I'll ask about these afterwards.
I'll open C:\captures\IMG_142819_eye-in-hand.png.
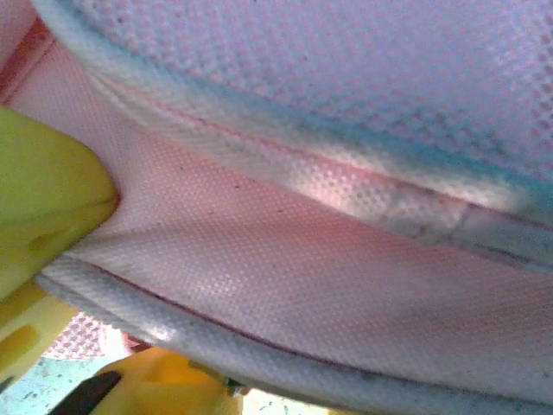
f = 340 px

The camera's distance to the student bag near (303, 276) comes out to 58 millimetres.
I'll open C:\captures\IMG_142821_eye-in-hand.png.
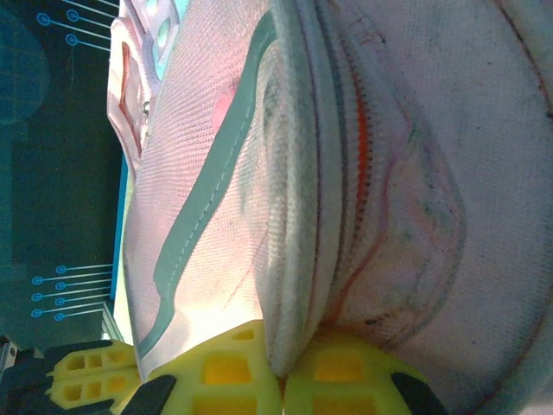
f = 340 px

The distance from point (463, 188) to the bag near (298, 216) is 40 millimetres.
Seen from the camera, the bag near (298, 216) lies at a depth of 64 millimetres.
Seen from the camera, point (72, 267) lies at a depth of 686 millimetres.
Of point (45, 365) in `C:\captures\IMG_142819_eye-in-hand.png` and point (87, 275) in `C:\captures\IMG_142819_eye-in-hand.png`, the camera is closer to point (87, 275) in `C:\captures\IMG_142819_eye-in-hand.png`.
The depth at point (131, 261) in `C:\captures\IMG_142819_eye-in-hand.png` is 55 millimetres.
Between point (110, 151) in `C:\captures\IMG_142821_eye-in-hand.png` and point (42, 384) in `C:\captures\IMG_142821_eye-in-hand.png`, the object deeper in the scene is point (110, 151) in `C:\captures\IMG_142821_eye-in-hand.png`.
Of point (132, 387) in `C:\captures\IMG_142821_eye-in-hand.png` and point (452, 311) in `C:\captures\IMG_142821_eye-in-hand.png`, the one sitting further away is point (132, 387) in `C:\captures\IMG_142821_eye-in-hand.png`.
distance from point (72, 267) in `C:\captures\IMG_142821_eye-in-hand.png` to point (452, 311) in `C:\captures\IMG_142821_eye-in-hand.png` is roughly 769 millimetres
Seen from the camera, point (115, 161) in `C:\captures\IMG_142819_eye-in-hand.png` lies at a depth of 61 millimetres.
